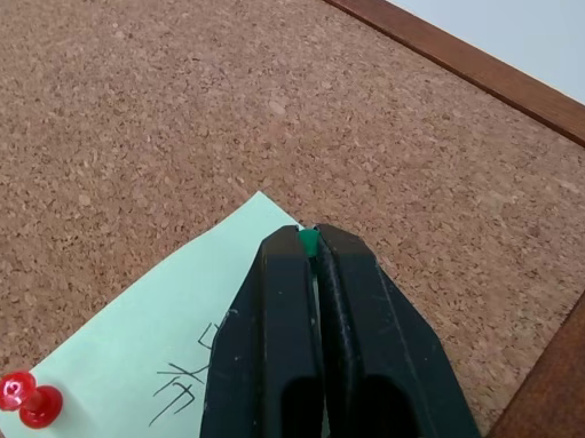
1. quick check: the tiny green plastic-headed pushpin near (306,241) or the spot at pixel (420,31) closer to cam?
The tiny green plastic-headed pushpin near (306,241) is the nearer one.
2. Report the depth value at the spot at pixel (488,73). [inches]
The camera is 6.5 in from the spot at pixel (488,73).
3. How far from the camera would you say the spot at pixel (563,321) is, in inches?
4.4 in, roughly.
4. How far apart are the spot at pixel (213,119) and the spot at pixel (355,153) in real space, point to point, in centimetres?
4.5 cm or so.
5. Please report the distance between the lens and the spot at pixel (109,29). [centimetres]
The spot at pixel (109,29) sits about 15.8 cm away.
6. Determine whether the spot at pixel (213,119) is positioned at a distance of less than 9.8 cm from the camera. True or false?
False.
